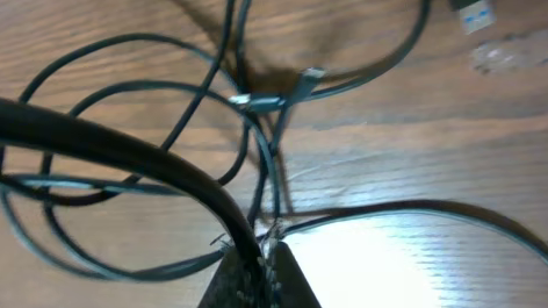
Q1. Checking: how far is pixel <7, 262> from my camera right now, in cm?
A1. Looks like 34.5 centimeters.

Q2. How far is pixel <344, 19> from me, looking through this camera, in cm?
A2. Around 20.3 centimeters.

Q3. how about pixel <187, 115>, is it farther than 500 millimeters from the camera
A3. Nope

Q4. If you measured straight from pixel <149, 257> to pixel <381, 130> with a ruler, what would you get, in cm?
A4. About 19.3 centimeters, straight-line.

